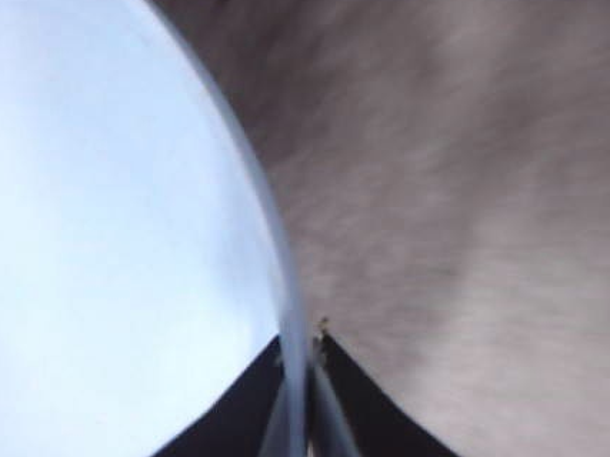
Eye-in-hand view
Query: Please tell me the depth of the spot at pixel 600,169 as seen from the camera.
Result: 153 mm
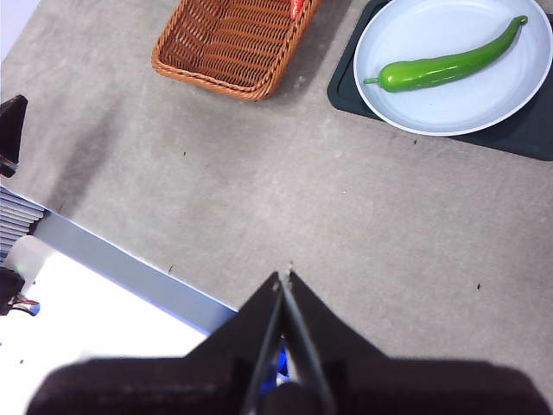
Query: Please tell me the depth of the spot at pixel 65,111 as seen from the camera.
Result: 632 mm
